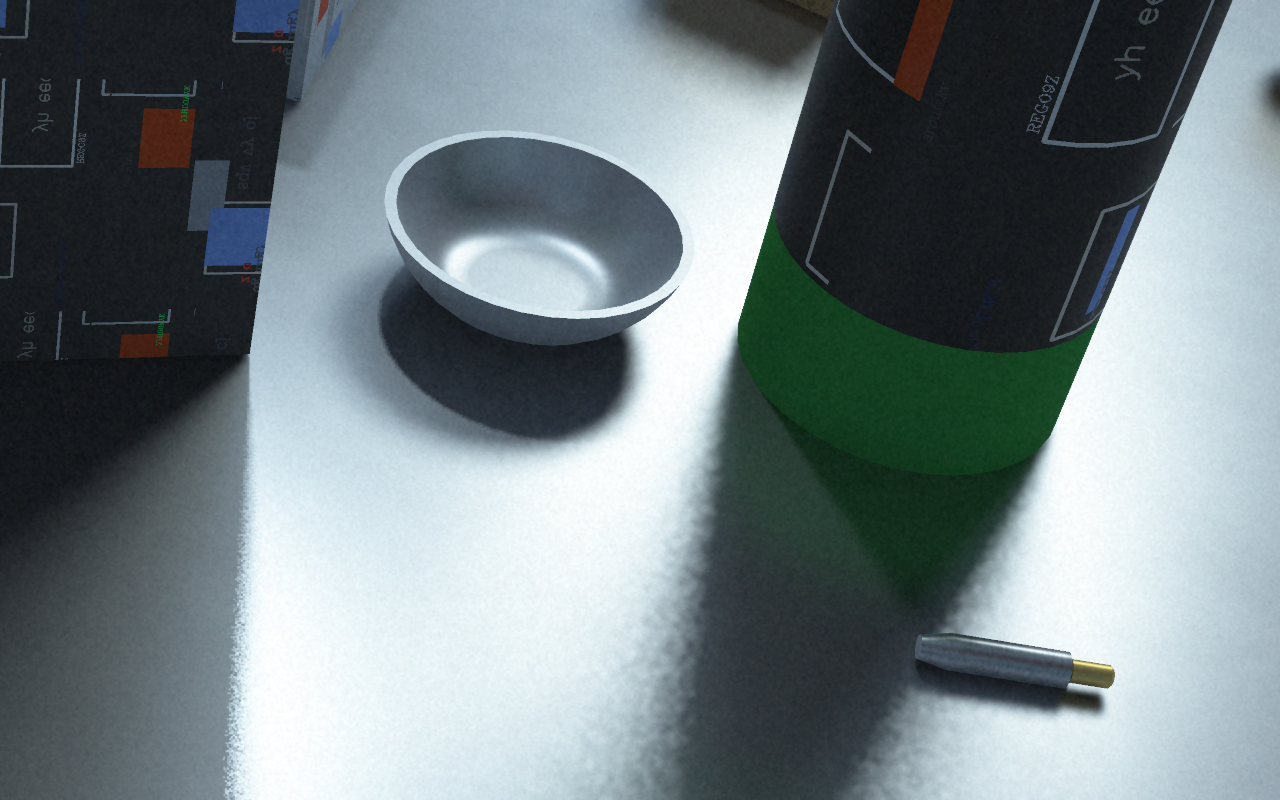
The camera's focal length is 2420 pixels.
Determine the additional camera distance of the bowl at (537,235) over the plug at (1010,661). A rough figure will do. Reply in plain English. -> It's 4 inches deeper.
Camera-to-point (1186,122) range? A rough figure will do. Reply in plain English. -> 30 inches.
is the camera less than 38 inches away from point (843,1)
Write 1 for yes and 0 for no. -> 1
Looking at this photo, what's the depth of point (39,317)? A rough figure will do. Reply in plain English. -> About 22 inches from the camera.
What's the distance from my viewpoint to point (104,251)? A rough figure will do. Reply in plain English. -> The depth is 22 inches.
